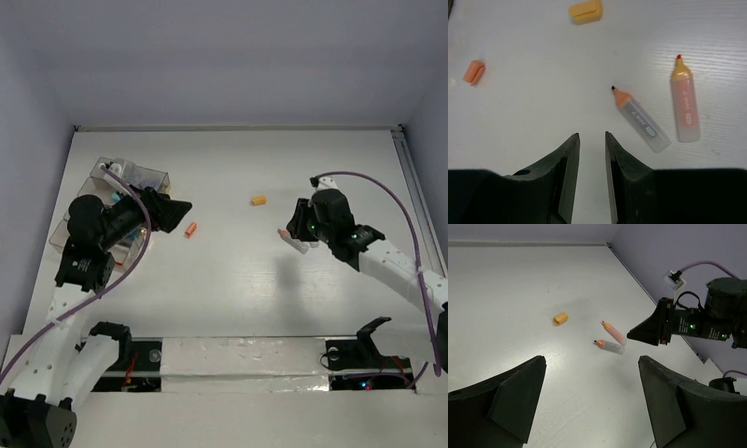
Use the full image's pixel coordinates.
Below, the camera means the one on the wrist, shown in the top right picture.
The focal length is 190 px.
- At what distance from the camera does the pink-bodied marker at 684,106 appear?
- 0.215 metres or so.
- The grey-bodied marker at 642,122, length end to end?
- I make the grey-bodied marker at 642,122 about 0.105 metres.
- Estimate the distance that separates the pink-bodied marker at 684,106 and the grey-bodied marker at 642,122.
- approx 0.052 metres
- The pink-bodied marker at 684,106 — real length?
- Roughly 0.106 metres at its longest.
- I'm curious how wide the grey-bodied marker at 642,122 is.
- Around 0.026 metres, I'd say.
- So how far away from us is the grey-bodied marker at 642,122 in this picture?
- The depth is 0.232 metres.
